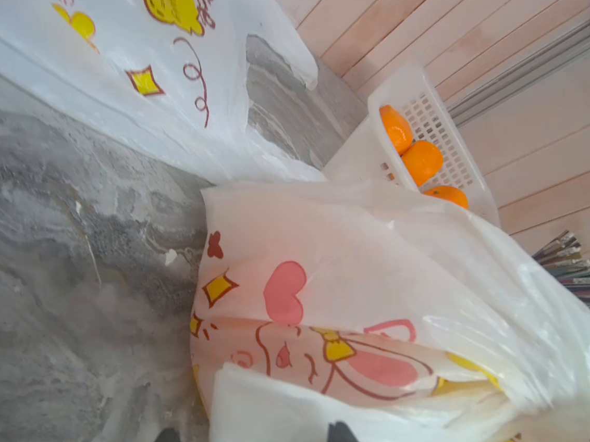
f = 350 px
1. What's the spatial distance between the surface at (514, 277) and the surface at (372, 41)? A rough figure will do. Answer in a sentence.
The surface at (372, 41) lies at a distance from the surface at (514, 277) of about 54cm.
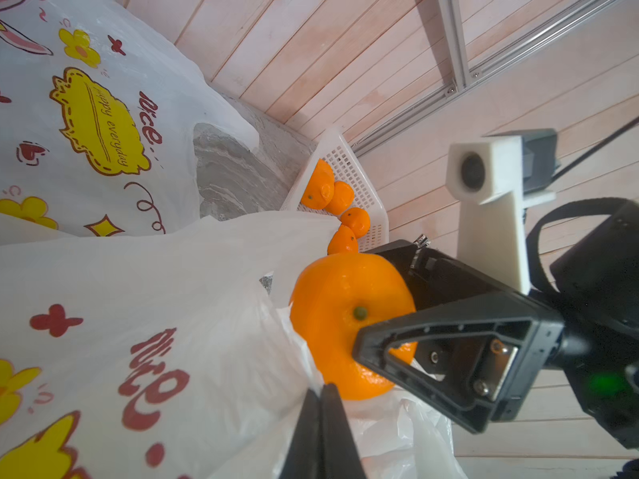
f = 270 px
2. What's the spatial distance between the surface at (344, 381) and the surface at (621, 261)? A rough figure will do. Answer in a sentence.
The surface at (621, 261) lies at a distance from the surface at (344, 381) of about 17cm.
